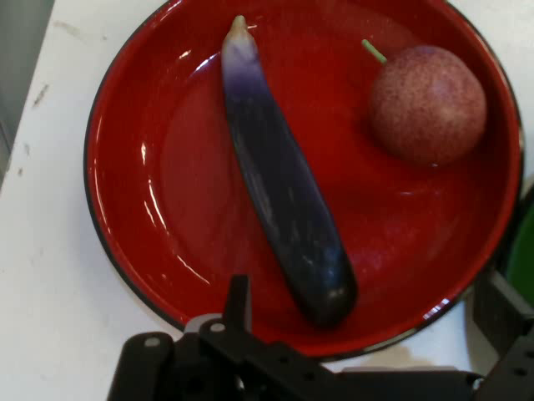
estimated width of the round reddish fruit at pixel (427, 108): 5.8 centimeters
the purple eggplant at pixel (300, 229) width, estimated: 3.5 centimeters
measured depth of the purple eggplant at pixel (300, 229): 25.9 centimeters
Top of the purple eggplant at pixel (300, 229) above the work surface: 4.2 centimeters
